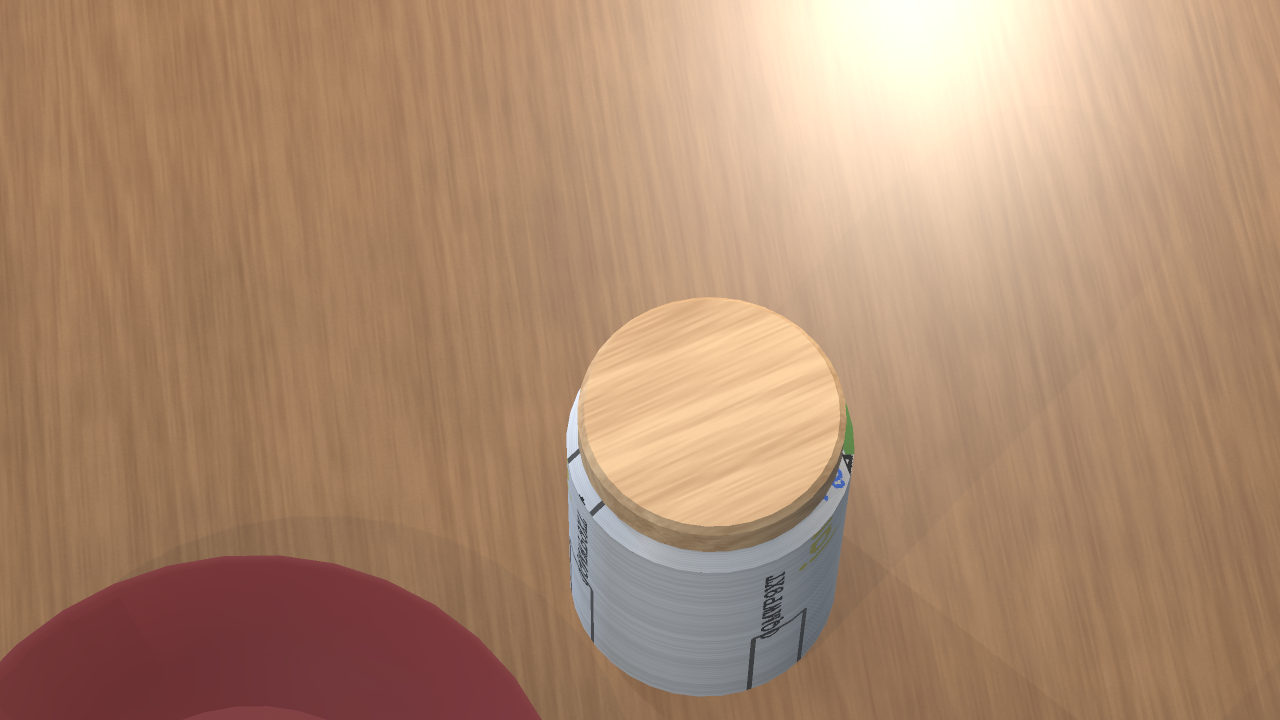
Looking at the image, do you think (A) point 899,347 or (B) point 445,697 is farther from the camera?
(A) point 899,347

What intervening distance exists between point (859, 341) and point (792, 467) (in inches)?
6.43

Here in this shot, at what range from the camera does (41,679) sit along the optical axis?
1045mm

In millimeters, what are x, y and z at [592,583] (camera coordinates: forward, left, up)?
(1026, 15, -69)

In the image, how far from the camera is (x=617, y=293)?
1.134 m

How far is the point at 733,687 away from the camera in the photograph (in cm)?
105.3

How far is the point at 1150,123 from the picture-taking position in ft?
3.835

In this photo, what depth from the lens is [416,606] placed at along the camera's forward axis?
1053mm

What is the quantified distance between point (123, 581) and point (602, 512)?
0.172 meters

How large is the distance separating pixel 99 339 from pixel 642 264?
18.6 centimetres

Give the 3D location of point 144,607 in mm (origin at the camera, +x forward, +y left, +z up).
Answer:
(1056, 157, -78)

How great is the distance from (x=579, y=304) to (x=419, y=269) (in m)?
0.056

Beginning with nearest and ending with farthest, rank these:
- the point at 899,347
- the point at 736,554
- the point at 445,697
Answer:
the point at 736,554, the point at 445,697, the point at 899,347

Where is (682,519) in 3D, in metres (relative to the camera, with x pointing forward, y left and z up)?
(0.962, -0.012, -0.046)

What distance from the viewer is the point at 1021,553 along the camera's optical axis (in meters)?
1.089

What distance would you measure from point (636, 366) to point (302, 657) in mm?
158

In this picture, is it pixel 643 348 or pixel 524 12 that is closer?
pixel 643 348

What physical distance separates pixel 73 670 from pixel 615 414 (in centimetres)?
20.2

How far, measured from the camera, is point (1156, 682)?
3.501ft

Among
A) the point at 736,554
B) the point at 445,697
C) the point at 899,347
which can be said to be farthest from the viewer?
the point at 899,347

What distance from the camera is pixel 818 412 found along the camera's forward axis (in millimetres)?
979

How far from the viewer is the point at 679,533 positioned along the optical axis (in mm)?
963
